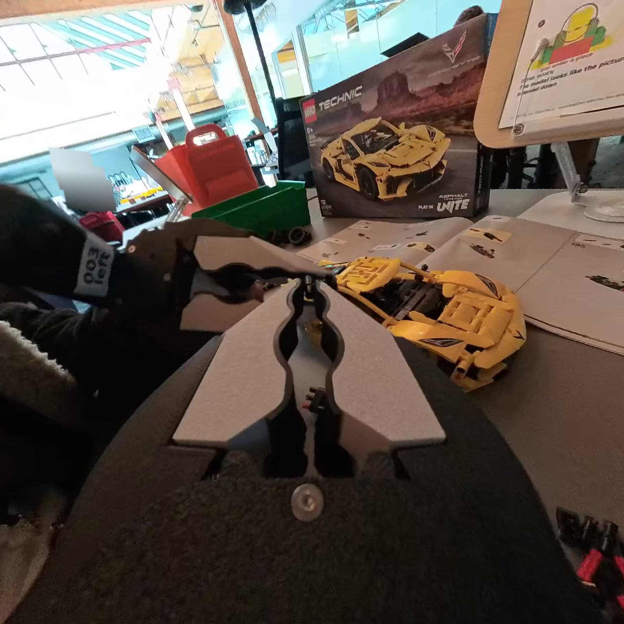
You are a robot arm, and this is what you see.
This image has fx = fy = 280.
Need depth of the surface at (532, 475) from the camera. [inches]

6.5 inches

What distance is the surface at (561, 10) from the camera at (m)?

0.302 meters

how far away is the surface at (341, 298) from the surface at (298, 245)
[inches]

20.8 inches

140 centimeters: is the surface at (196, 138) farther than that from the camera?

No

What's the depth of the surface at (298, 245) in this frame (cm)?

62.2 centimeters

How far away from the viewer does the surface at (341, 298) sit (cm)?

11.7 centimeters

